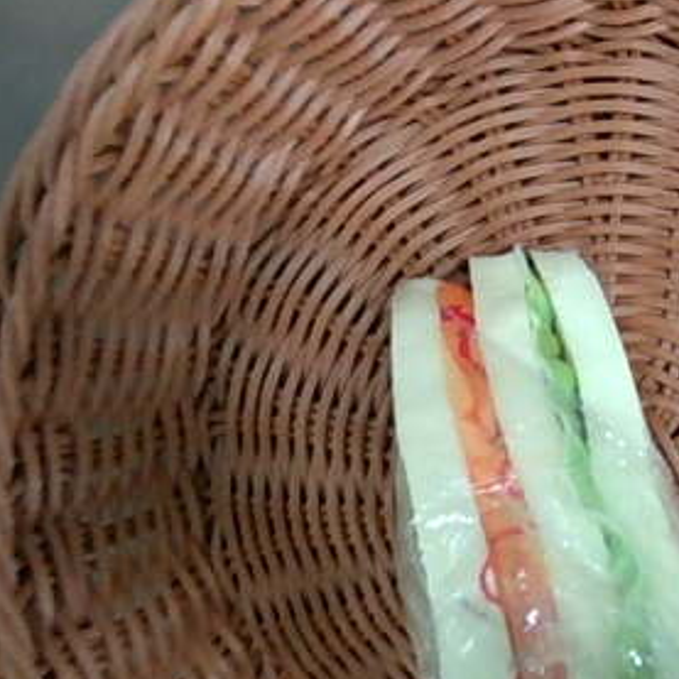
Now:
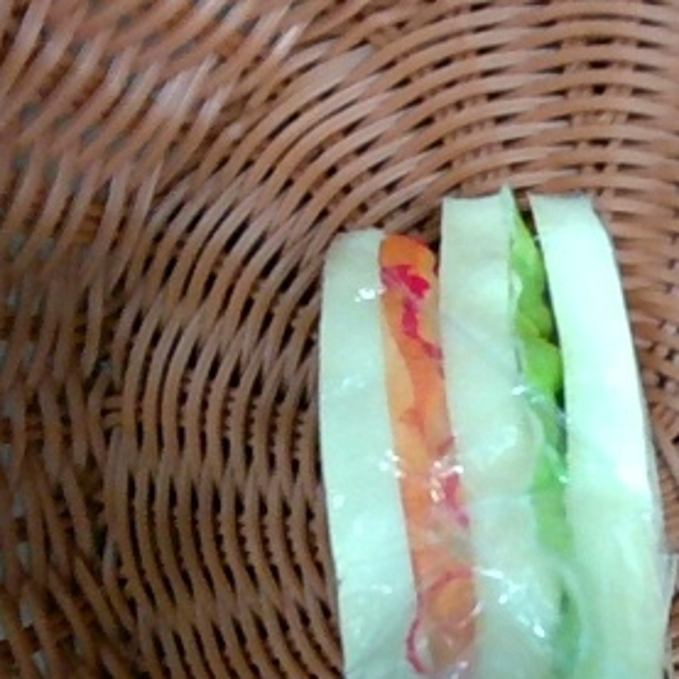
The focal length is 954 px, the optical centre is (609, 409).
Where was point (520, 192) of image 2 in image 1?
[541, 242]
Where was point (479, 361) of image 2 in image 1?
[515, 375]
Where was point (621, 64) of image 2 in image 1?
[621, 134]
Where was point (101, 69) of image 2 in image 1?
[213, 156]
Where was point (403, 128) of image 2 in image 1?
[447, 190]
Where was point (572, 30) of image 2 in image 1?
[581, 108]
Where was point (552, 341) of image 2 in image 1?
[566, 362]
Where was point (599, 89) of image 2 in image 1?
[604, 155]
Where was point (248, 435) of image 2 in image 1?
[328, 439]
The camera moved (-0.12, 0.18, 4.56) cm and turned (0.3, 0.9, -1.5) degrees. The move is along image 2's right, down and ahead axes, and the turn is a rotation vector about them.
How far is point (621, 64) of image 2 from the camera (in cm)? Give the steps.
Match in image 1: (621, 134)
Lens distortion: small
Without the rotation = (621, 134) rotated by (-0.3, -0.9, 1.5) degrees = (613, 140)
Shift in y = 140 - 64 = 76 px
Pixels from centre = 140 - 409 = -269 px
Depth = (focal length * move down - pixels from centre * move ahead) / shift = (954 * 0.18 - (-269) * 4.56) / 76 = (171.72 - (-1226.64)) / 76 = 1398.36 / 76 = 18.4 cm
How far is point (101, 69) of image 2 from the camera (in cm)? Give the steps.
Match in image 1: (213, 156)
Lens distortion: small
Without the rotation = (213, 156) rotated by (-0.3, -0.9, 1.5) degrees = (203, 149)
Shift in x = 203 - 101 = 102 px
Pixels from centre = 203 - 609 = -406 px
Depth = (focal length * move right - pixels from centre * move ahead) / shift = (954 * (-0.12) - (-406) * 4.56) / 102 = (-114.48 - (-1851.36)) / 102 = 1736.88 / 102 = 17.0 cm
